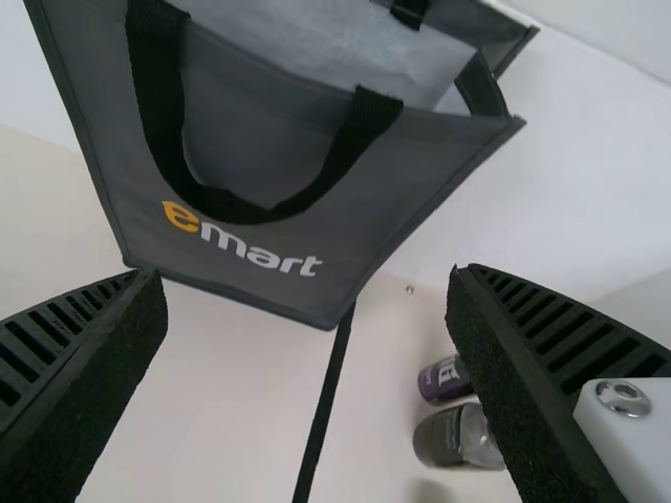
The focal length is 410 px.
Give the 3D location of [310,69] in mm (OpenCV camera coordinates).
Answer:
(-23, -161, 365)

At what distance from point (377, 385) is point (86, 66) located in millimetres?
476

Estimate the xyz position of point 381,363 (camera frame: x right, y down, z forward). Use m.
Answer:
(0.062, 0.156, 0.574)

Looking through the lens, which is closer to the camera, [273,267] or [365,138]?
[365,138]

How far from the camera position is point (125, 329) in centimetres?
9.1

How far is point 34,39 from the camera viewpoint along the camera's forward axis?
434 mm

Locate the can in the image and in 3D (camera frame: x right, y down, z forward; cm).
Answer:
(447, 380), at (13.7, 16.1, 50.9)

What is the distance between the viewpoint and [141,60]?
0.703 feet

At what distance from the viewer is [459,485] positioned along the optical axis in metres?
0.53

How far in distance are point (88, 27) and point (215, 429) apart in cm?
41.3

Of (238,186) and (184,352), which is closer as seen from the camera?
(238,186)

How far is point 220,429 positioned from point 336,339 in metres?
0.18

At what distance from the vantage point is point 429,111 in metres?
0.22

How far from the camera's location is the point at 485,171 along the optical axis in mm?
444

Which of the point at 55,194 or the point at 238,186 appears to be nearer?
the point at 238,186

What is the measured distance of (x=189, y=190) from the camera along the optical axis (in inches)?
11.97

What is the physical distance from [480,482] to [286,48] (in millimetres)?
565

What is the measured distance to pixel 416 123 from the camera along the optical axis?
0.22 m
